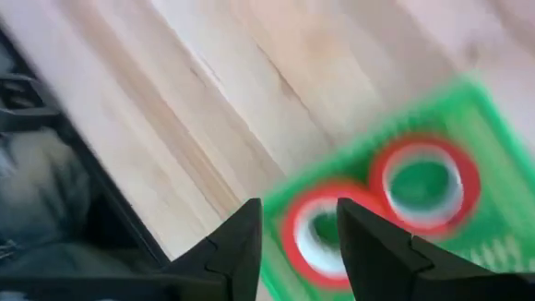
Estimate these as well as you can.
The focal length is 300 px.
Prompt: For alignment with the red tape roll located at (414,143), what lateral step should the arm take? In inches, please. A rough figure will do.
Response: Roughly 3 inches to the right for the red tape roll located at (414,143).

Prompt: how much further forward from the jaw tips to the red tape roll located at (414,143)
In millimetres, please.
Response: Approx. 81 millimetres.

